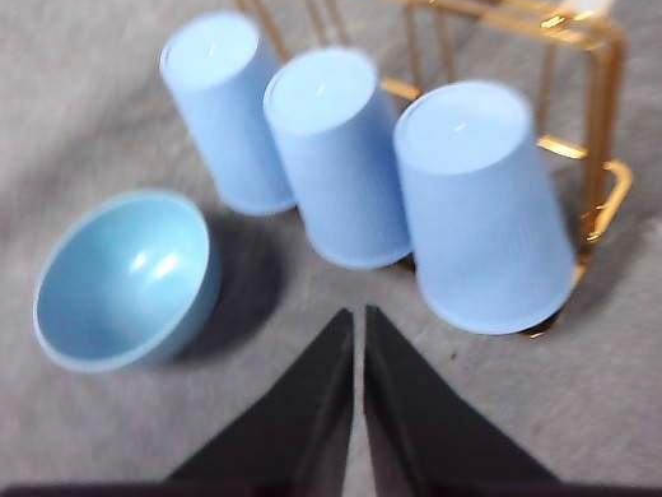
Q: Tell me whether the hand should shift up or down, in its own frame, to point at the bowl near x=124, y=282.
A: down
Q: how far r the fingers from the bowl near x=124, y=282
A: roughly 328 mm
